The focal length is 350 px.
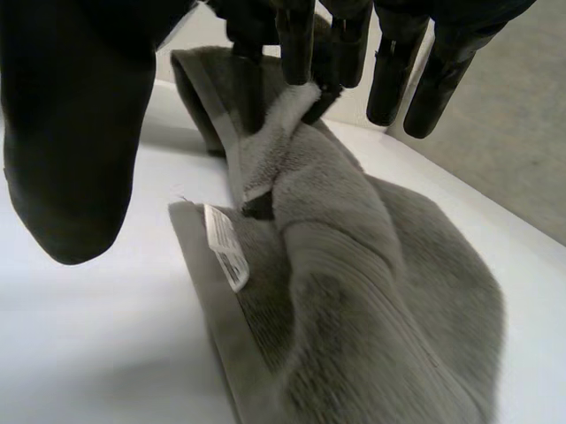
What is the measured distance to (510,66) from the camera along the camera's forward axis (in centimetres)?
69.3

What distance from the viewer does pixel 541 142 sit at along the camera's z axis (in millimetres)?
645

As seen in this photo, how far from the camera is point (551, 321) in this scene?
0.34m

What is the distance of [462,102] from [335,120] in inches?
11.22

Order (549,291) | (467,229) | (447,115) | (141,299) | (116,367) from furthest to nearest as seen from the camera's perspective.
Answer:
(447,115), (467,229), (549,291), (141,299), (116,367)

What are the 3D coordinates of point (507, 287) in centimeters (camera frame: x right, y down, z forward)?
(24.9, 8.6, 37.8)

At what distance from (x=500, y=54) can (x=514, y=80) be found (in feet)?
0.23

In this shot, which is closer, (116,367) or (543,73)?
(116,367)

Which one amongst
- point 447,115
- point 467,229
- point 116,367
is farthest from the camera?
point 447,115

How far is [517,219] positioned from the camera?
65.0 centimetres

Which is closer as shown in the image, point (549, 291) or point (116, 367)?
point (116, 367)

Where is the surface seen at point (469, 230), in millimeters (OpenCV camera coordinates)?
(271, 31, 497)

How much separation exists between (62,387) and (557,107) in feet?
2.65

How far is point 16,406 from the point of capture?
0.14m

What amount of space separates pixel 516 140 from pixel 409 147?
0.25 meters

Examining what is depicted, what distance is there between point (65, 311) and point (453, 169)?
0.80m

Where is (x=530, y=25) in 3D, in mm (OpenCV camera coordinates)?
(484, -356, 668)

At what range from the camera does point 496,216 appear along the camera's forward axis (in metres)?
0.61

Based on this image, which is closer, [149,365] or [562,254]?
[149,365]

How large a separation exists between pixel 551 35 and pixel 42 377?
2.862ft

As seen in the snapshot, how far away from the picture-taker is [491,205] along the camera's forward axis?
67.3 cm

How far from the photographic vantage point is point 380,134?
35.44 inches

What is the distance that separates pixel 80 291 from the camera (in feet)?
0.63
